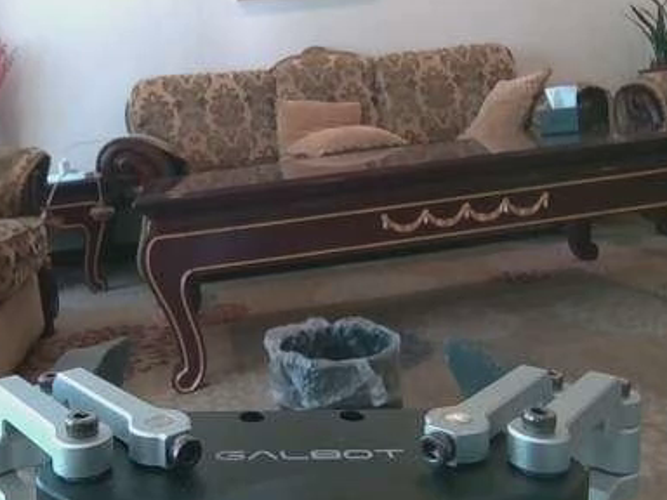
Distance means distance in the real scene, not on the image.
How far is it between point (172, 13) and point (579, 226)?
92.91 inches

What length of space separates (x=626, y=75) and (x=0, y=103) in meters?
3.573

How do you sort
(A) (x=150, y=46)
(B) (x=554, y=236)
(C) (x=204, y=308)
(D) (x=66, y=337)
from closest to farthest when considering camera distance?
(D) (x=66, y=337)
(C) (x=204, y=308)
(B) (x=554, y=236)
(A) (x=150, y=46)

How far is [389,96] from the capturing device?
11.891 feet

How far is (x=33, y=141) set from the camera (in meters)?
3.501

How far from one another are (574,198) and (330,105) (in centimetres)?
184.0

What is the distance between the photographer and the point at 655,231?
311.4 cm

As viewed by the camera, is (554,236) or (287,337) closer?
(287,337)

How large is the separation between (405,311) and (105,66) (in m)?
2.294

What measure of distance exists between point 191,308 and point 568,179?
1.051 meters

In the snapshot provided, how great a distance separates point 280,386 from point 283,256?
2.124ft

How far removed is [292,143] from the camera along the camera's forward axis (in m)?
3.401

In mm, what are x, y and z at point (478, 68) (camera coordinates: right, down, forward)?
(766, -971, 3694)

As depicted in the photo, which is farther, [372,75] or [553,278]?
[372,75]

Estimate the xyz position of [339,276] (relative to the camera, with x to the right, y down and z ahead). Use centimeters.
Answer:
(1.9, 10.8, 286.7)

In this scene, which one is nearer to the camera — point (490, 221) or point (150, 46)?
point (490, 221)

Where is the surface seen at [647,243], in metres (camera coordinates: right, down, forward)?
(1.248, -0.031, 2.911)

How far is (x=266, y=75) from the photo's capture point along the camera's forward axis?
355.5 cm

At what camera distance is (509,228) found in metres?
1.885

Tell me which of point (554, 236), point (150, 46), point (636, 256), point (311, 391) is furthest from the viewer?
point (150, 46)

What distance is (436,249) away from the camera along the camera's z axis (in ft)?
9.969

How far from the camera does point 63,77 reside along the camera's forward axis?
139.48 inches

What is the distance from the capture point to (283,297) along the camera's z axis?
8.612 ft
